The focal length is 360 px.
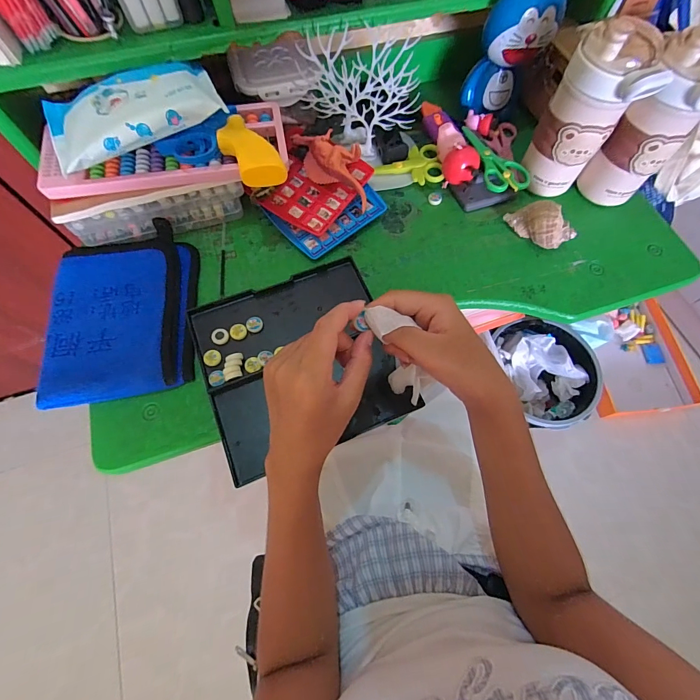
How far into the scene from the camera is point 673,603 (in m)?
0.909

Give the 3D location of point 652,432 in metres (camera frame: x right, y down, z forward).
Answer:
(0.862, 0.234, 0.991)

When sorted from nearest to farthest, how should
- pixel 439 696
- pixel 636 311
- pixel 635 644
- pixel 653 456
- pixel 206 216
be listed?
1. pixel 439 696
2. pixel 635 644
3. pixel 206 216
4. pixel 653 456
5. pixel 636 311

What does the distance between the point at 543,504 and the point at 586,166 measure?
0.431 m

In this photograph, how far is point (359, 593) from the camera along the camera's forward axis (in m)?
0.357

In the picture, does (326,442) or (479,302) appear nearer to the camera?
(326,442)

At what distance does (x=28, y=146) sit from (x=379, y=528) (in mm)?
562

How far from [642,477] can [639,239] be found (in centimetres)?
81.9

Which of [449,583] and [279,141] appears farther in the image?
[279,141]

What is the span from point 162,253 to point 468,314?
439 millimetres

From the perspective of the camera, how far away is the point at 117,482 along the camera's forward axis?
3.161ft

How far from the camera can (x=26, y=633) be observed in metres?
0.885

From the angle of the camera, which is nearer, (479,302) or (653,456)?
(479,302)

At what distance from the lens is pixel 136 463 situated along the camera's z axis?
35.9cm

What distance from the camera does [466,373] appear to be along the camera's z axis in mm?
246

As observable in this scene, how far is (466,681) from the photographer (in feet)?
0.732

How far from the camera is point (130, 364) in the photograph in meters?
0.384

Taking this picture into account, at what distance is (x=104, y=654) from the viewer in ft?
2.806

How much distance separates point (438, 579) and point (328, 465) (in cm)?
19.7

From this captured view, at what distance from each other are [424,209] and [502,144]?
0.180 metres

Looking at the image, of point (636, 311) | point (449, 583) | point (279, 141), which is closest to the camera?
point (449, 583)

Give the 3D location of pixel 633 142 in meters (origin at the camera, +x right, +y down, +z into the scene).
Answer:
(0.329, -0.242, 0.399)

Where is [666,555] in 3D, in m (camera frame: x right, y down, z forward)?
(0.838, 0.540, 0.926)
